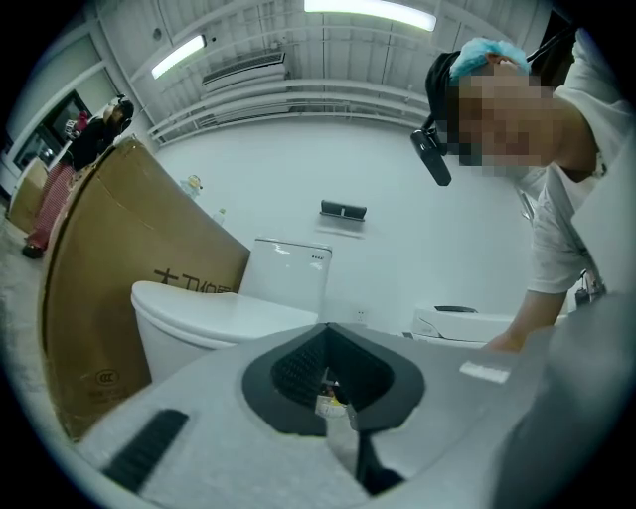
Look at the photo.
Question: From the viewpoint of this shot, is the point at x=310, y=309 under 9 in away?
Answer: no

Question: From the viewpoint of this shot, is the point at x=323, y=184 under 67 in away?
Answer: yes

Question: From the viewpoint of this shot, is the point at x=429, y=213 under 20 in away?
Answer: no

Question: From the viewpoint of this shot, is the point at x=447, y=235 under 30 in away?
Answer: no

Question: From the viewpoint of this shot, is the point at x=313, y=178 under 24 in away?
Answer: no

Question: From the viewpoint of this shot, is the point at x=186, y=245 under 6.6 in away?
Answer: no

